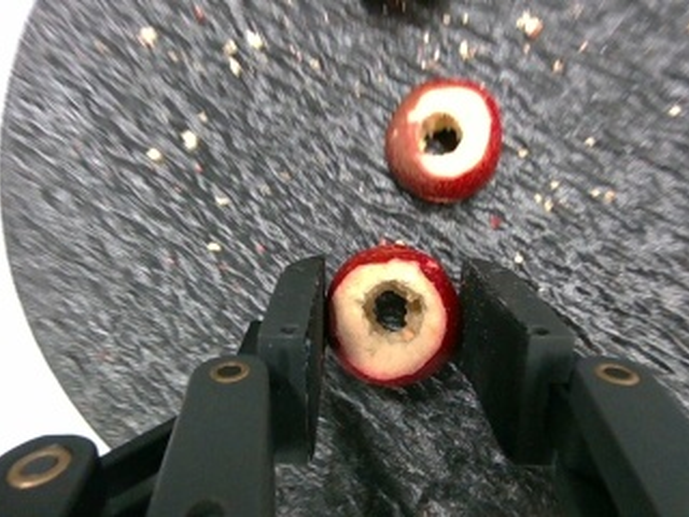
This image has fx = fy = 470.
Tell me whether the cored red fruit seen at [392, 317] is closer to the camera than the black plate seen at [115, 216]. (Y/N)
Y.
Next, the distance between the black plate seen at [115, 216] and the point at [29, 121]. Report lengths in cm.
Approx. 3.7 centimeters.
What is the distance between the camera and the point at [29, 121], in cm?
Approx. 13.6 centimeters.
Can you tell me whether the point at [280, 339] or the point at [451, 104] is closer to the camera?
The point at [280, 339].
Along the viewing direction, how far away is the point at [642, 255], in cm?
Approx. 11.0 centimeters.
